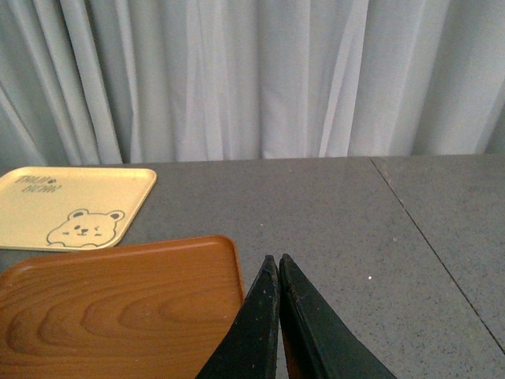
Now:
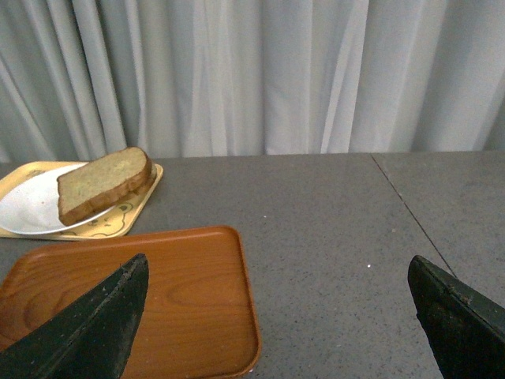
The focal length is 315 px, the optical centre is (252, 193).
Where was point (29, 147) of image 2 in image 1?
[18, 151]
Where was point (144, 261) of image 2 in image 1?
on the gripper
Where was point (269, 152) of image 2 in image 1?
[266, 156]
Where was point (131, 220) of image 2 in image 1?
[123, 229]
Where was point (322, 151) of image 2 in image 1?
[320, 155]
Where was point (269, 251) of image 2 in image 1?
hidden
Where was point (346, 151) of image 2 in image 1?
[345, 154]
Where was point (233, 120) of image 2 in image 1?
[229, 123]
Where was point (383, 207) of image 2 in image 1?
[383, 214]
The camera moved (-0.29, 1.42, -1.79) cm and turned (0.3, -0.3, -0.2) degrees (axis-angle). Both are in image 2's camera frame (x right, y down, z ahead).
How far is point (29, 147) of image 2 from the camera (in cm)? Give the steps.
In image 1: (18, 151)
Lens distortion: small
Without the rotation = (18, 151) rotated by (-0.3, 0.3, 0.2) degrees = (21, 152)
Disparity in x = 21 − 29 = -8 px, too small to triangulate
Estimated depth ≈ 68.0 cm
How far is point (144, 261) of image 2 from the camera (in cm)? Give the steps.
In image 1: it moves with the camera, so can't triangulate
Estimated depth ≈ 9.7 cm
